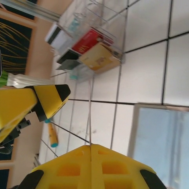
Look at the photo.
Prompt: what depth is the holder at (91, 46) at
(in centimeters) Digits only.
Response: 32.5

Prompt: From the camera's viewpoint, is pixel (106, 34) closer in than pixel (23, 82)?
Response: yes

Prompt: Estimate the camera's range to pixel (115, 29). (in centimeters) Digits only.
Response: 34.8

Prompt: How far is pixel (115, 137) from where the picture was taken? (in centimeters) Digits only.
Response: 29.8

